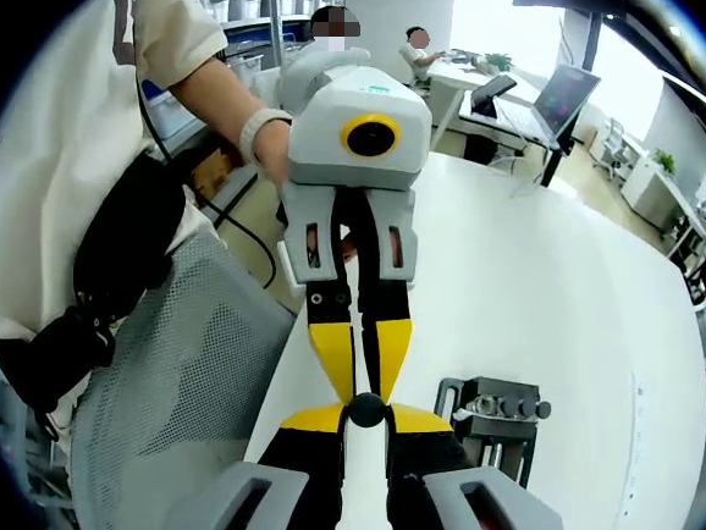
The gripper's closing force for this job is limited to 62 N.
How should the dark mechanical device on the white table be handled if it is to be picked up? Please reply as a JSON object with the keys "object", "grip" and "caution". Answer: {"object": "dark mechanical device on the white table", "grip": "Hold the solid main body from opposite sides.", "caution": "Avoid pulling on the protruding knobs, and lift slowly while keeping the device level."}
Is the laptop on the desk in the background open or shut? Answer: The laptop is open.
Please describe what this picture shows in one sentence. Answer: The picture shows a wide-angle view of an office or workshop in which a hand-held grey and white gripper with yellow-tipped jaws meets a second pair of yellow-marked jaws above a white table, with a dark mechanical device on the table and people in the background.
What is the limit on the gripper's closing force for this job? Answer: The gripper's closing force is limited to 62 N.
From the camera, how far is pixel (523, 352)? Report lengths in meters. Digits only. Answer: 0.270
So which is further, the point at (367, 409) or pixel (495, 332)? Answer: pixel (495, 332)
